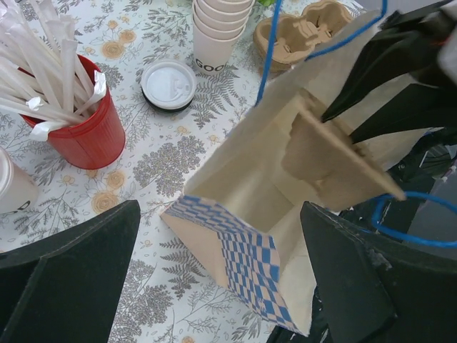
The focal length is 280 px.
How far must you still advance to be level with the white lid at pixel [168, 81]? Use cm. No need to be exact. 35 centimetres.
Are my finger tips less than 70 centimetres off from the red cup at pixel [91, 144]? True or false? True.
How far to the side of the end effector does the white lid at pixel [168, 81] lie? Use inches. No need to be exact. 4 inches to the left.
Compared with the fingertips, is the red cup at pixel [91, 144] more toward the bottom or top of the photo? Top.
